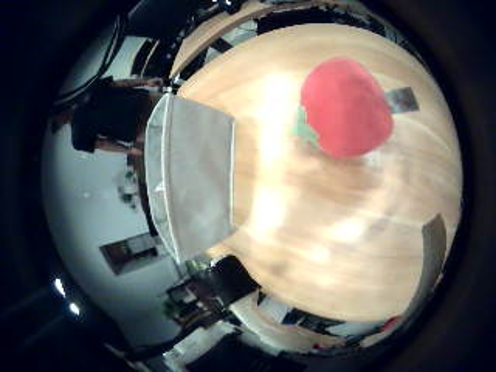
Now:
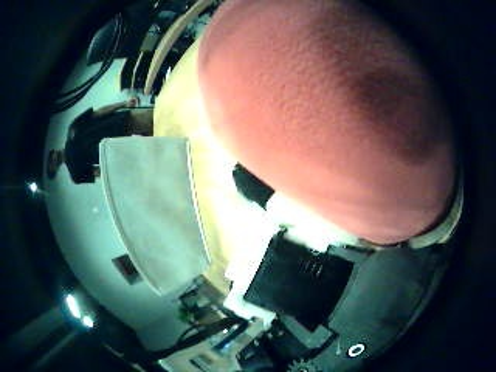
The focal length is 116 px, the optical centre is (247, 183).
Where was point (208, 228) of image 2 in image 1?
[240, 191]
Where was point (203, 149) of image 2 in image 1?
[252, 125]
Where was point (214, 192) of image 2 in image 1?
[257, 156]
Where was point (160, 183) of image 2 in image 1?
[212, 144]
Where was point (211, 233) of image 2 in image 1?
[242, 195]
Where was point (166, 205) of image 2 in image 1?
[212, 163]
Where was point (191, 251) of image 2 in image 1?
[219, 214]
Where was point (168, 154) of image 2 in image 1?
[220, 123]
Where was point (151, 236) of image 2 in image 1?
[193, 188]
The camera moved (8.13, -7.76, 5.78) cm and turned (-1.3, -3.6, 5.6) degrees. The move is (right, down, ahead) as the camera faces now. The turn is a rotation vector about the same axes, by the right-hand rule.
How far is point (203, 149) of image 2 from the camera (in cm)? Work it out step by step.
In image 1: (252, 125)
Lens distortion: small
Corrected for the turn = (252, 125) rotated by (1.3, 3.6, -5.6) degrees = (254, 121)
Parallax in x = 254 - 203 = 51 px
Pixels from centre = 254 - 247 = 7 px
Depth = (focal length * move right - pixels from centre * move ahead) / parallax = (116 * 8.13 - 7 * 5.78) / 51 = (943.08 - 40.46) / 51 = 902.62 / 51 = 17.7 cm
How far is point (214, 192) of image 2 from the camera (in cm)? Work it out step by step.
In image 1: (257, 156)
Lens distortion: small
Corrected for the turn = (257, 156) rotated by (1.3, 3.6, -5.6) degrees = (262, 152)
Parallax in x = 262 - 214 = 48 px
Pixels from centre = 262 - 247 = 15 px
Depth = (focal length * move right - pixels from centre * move ahead) / parallax = (116 * 8.13 - 15 * 5.78) / 48 = (943.08 - 86.7) / 48 = 856.38 / 48 = 17.8 cm
